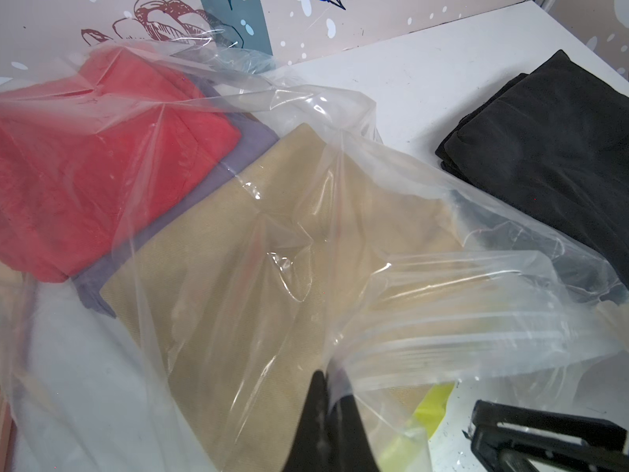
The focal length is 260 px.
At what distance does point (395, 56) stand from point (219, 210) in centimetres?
41.2

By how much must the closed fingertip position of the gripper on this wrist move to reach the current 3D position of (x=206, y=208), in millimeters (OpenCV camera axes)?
(-109, -74, 165)

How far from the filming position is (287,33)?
1.486 ft

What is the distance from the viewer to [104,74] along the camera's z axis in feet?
1.001

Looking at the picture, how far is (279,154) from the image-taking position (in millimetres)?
288

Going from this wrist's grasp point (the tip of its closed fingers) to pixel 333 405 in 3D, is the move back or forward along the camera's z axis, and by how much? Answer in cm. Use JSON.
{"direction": "back", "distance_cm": 2.0}

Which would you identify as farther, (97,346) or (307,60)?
(307,60)

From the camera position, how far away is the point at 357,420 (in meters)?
0.070

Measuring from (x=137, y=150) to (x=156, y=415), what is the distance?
0.798 ft

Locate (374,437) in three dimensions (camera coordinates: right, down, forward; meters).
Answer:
(0.048, 0.147, 0.208)

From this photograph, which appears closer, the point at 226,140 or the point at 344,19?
the point at 226,140

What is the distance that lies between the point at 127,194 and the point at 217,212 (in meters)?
0.087

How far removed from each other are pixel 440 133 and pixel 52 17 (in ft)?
1.775

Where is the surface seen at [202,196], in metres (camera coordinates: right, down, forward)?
(-0.114, -0.038, 0.276)

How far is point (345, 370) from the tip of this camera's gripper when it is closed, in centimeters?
11.7

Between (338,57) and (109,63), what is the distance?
13.22 inches

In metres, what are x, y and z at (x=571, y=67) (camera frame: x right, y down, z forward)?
(0.336, -0.207, 0.326)

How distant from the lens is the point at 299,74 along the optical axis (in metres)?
0.448

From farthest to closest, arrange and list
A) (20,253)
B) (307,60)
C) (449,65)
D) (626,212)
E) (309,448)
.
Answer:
(307,60)
(449,65)
(626,212)
(20,253)
(309,448)

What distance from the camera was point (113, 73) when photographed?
0.304 m

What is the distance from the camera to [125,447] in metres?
0.257

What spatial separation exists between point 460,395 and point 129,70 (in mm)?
479

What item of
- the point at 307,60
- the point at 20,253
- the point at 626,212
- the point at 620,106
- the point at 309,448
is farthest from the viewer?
the point at 307,60

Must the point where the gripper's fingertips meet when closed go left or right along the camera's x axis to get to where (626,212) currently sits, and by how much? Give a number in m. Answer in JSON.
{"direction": "right", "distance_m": 0.336}

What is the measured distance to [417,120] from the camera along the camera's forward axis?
0.399 m

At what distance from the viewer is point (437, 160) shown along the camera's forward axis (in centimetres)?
36.8
